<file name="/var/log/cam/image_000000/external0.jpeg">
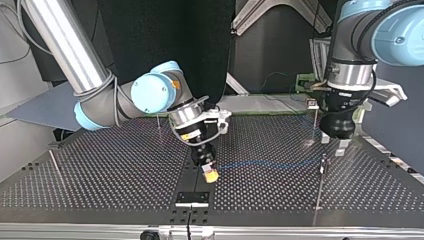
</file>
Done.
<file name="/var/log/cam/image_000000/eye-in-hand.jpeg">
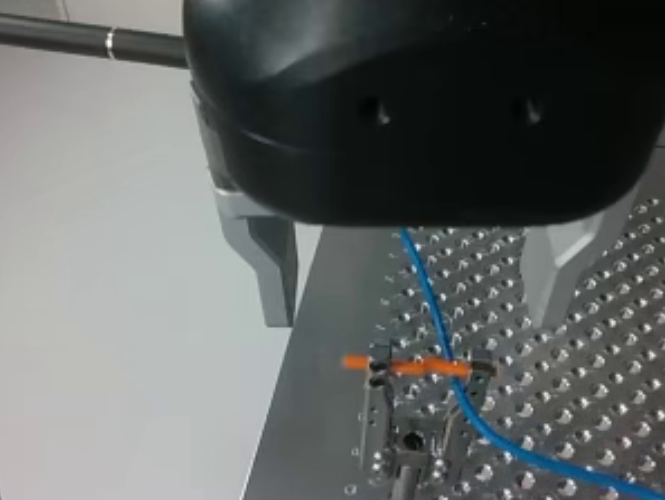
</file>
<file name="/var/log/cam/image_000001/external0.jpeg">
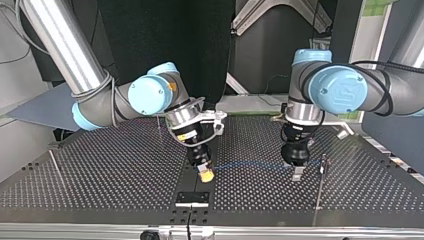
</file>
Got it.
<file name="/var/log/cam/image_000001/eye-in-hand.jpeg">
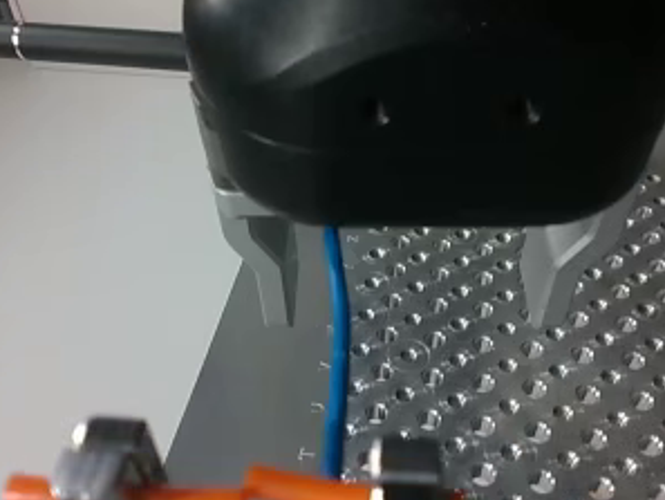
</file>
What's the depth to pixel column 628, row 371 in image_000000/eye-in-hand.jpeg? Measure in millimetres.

373

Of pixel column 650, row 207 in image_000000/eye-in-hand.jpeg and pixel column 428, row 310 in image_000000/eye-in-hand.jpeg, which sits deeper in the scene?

pixel column 650, row 207 in image_000000/eye-in-hand.jpeg

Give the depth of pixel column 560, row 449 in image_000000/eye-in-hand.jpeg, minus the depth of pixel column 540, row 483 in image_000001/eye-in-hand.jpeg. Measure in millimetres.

106

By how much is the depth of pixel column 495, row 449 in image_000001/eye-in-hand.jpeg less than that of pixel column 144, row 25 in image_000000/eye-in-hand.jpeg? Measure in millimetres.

1695

